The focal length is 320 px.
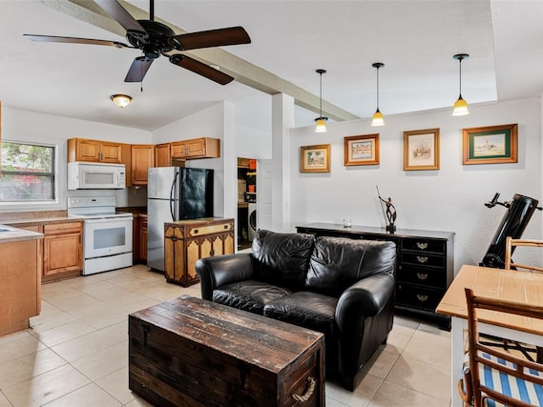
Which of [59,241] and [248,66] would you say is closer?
[248,66]

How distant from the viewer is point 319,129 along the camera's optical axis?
12.9 feet

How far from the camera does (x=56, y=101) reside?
455 cm

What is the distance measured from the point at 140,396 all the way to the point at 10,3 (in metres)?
3.10

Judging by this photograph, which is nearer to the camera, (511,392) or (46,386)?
(511,392)

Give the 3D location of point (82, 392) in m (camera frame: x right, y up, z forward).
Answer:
(-1.27, -1.27, 2.15)

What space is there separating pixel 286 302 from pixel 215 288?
2.58ft

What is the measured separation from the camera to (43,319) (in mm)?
3326

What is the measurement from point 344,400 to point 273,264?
4.47 ft

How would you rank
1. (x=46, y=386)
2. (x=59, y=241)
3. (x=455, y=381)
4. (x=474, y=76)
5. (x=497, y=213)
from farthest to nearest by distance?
(x=59, y=241)
(x=474, y=76)
(x=497, y=213)
(x=46, y=386)
(x=455, y=381)

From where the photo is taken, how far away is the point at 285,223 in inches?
183

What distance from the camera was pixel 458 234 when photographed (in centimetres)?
350

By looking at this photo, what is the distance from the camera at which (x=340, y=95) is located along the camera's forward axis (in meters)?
5.03

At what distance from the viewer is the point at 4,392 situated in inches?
84.3

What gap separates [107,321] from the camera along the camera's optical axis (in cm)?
329

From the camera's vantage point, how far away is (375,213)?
404cm

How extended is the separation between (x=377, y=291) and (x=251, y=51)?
2.80 m

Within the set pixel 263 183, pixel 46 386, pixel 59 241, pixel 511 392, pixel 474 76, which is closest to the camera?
pixel 511 392

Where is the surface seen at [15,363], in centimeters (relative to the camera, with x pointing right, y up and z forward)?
(-199, -125, 249)

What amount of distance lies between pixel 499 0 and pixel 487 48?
76.9 inches

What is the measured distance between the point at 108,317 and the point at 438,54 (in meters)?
4.45

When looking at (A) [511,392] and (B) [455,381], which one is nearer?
(A) [511,392]

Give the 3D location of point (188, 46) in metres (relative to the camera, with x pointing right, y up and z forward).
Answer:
(-0.53, 1.01, 2.05)
